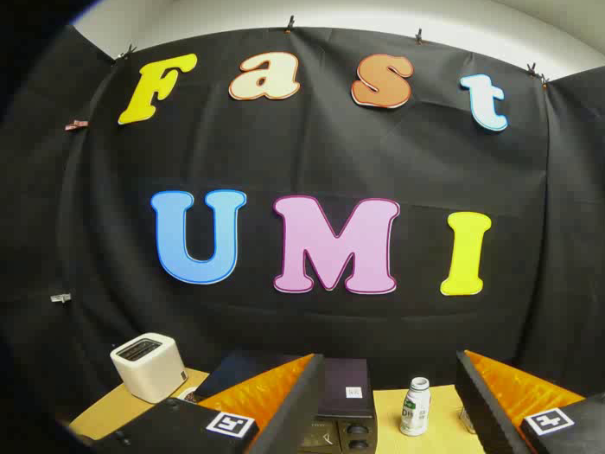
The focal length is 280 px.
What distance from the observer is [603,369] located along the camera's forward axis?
405 millimetres

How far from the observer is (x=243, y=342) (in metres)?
0.820

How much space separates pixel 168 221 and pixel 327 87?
694mm

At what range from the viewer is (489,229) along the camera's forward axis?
30.43 inches

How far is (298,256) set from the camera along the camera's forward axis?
0.811 metres

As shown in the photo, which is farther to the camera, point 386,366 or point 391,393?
point 386,366

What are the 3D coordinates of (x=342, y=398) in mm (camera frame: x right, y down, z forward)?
(45, 348, 418)

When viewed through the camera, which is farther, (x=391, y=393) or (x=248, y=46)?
(x=248, y=46)

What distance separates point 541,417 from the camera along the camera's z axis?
0.042 metres

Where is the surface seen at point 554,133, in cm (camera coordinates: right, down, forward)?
(97.4, -47.5, 75.2)

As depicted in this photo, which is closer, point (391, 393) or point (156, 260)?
point (391, 393)

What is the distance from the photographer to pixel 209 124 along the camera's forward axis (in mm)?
846

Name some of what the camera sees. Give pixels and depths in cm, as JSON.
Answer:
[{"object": "closed black toaster oven", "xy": [342, 417], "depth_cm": 36.1}, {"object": "small white bottle", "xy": [416, 406], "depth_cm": 42.1}]

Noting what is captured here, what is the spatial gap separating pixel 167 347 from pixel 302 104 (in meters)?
0.906

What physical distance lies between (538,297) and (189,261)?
4.030ft

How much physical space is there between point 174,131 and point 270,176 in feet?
1.387

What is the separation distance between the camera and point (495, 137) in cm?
78.5

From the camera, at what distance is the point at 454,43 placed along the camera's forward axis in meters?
0.856
